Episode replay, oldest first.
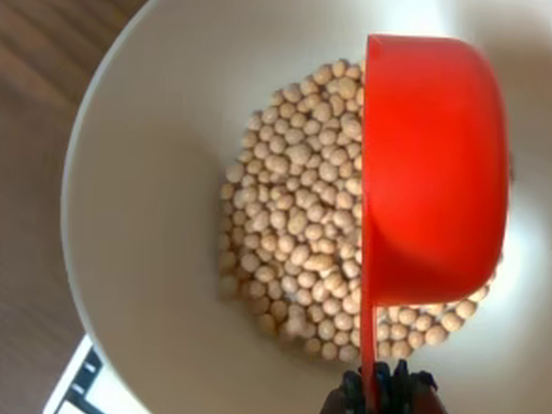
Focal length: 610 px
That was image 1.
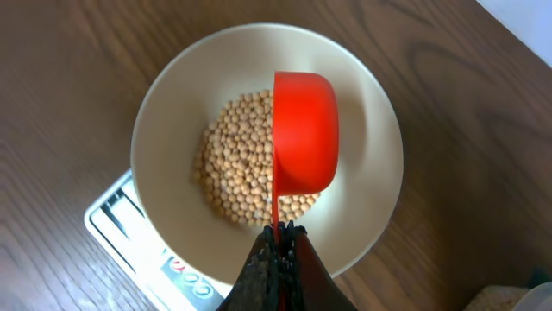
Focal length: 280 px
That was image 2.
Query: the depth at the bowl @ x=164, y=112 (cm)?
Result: about 18 cm
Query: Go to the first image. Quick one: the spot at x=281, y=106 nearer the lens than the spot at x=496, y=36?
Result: no
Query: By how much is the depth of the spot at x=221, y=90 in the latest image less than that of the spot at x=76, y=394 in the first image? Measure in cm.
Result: 4 cm
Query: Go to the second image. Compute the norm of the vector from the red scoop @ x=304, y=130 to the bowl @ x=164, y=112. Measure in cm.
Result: about 11 cm
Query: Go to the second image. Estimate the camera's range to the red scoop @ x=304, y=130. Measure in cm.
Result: about 11 cm
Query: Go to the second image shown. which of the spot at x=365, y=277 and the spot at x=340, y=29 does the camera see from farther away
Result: the spot at x=340, y=29
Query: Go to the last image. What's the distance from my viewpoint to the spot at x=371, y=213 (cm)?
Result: about 18 cm
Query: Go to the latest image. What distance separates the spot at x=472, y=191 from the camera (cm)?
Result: about 29 cm
